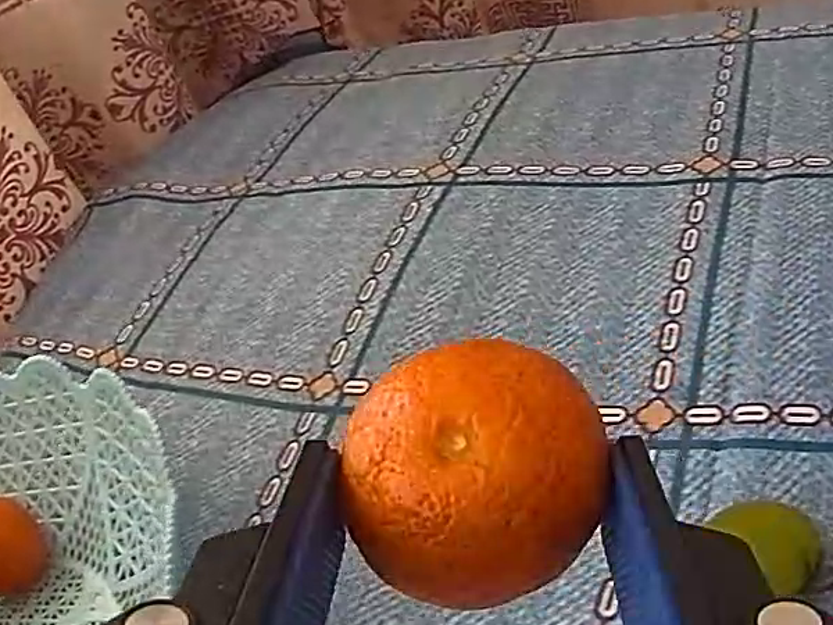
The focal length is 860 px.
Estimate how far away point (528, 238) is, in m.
0.347
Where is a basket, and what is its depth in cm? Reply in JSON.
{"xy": [45, 434], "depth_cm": 29.7}
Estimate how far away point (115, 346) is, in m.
0.380
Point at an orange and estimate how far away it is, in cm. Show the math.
Location: (476, 459)
Edges: (340, 473), (607, 473)
Size in pixels = 607 - 340 = 267 px
Physical size ≈ 3.6 cm
Depth = focal length * physical size / size in pixels = 860 * 3.6 / 267 = 11.6 cm
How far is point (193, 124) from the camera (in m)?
0.558
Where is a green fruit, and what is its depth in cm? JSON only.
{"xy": [785, 540], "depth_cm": 18.8}
